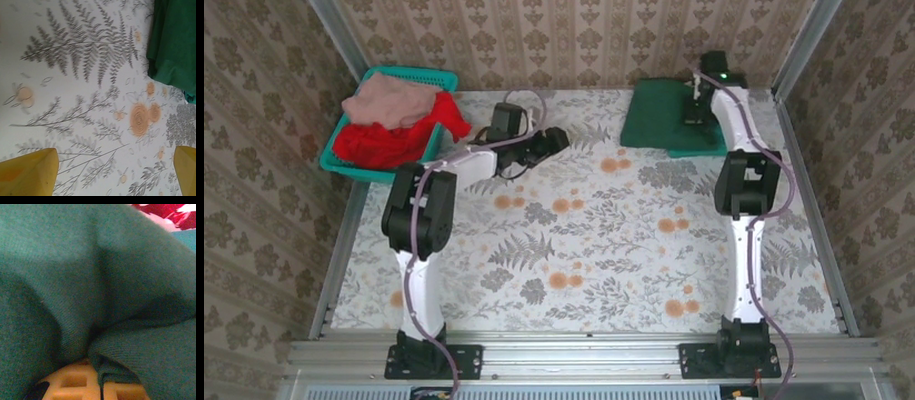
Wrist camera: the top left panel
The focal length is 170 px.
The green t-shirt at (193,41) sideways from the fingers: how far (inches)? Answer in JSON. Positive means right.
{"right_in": 5.0}
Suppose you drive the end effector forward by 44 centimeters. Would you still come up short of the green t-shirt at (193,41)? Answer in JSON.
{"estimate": false}
